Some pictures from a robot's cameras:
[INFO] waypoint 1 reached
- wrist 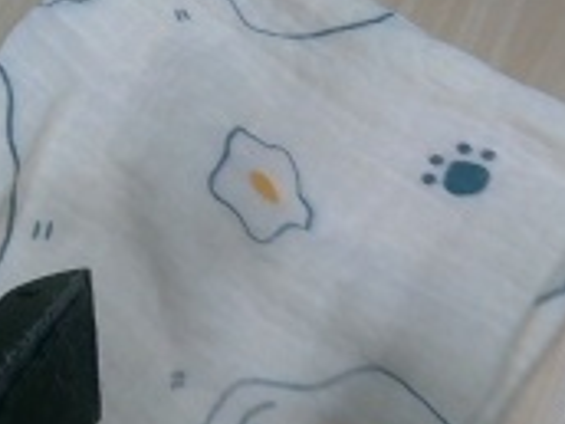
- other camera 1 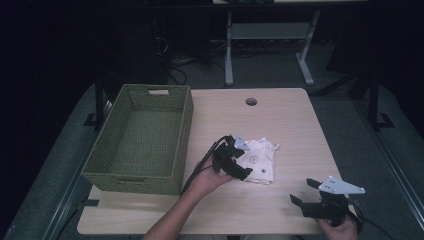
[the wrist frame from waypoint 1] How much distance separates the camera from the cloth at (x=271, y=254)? About 0.174 metres from the camera.
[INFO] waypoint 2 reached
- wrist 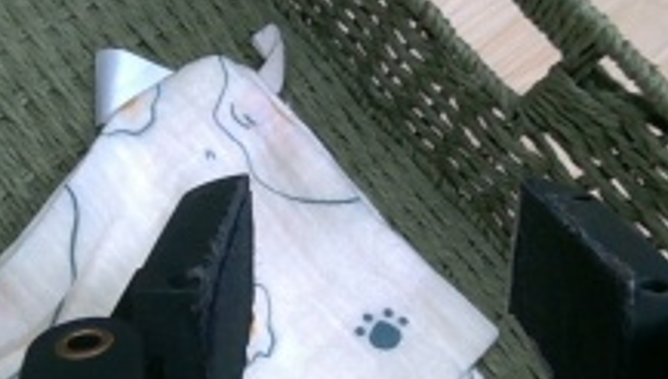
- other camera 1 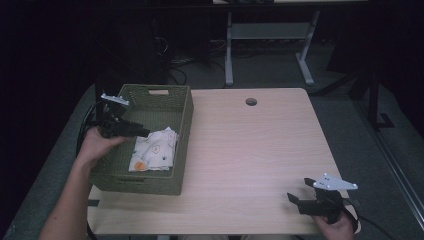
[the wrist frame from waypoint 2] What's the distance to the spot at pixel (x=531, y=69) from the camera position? Depth: 0.316 metres.
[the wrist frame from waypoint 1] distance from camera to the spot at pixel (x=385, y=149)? Depth: 0.181 metres.
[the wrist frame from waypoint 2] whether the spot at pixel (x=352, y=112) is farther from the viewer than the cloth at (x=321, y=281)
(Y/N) Y
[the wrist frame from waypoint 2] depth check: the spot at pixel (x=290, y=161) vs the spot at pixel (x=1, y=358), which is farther Looks like the spot at pixel (x=290, y=161).
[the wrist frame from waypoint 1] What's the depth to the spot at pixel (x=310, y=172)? It's roughly 0.181 metres from the lens.
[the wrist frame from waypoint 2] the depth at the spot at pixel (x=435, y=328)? Maybe 0.236 metres.
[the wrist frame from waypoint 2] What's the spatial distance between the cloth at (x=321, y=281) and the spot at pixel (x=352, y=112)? About 0.077 metres.
